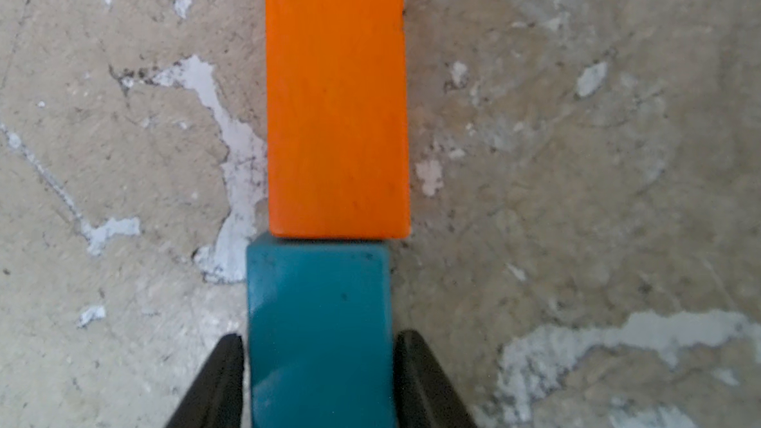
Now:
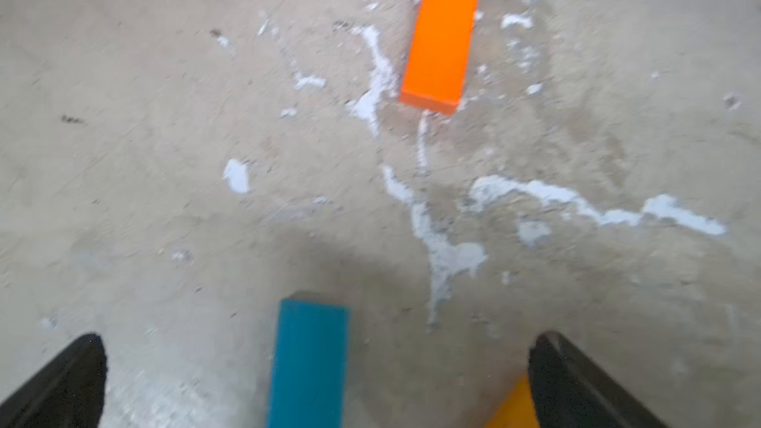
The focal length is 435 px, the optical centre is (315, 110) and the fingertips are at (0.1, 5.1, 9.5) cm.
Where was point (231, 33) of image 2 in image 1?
out of view
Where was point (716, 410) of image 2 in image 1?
out of view
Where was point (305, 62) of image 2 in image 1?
[91, 191]
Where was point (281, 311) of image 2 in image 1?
out of view
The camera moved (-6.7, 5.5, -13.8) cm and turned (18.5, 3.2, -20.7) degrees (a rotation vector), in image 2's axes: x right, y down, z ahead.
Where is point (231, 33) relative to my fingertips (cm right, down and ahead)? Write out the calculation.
In image 1: out of view, so can't triangulate
Depth ≈ 24.5 cm
Right of the camera ≈ -4.7 cm
Down from the camera ≈ -4.1 cm
From the fingertips = (right, down, depth) - fingertips = (-4.7, -4.1, 24.5) - (0.1, 5.1, 9.5) = (-4.8, -9.2, 15.0) cm
Is that point where the fingertips would close? no
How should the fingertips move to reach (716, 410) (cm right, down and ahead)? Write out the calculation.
In image 1: out of view, so can't triangulate
Depth ≈ 17.6 cm
Right of the camera ≈ 16.3 cm
Down from the camera ≈ 11.4 cm
From the fingertips = (right, down, depth) - fingertips = (16.3, 11.4, 17.6) - (0.1, 5.1, 9.5) = (16.2, 6.3, 8.1) cm
Is that point where the fingertips would close? no
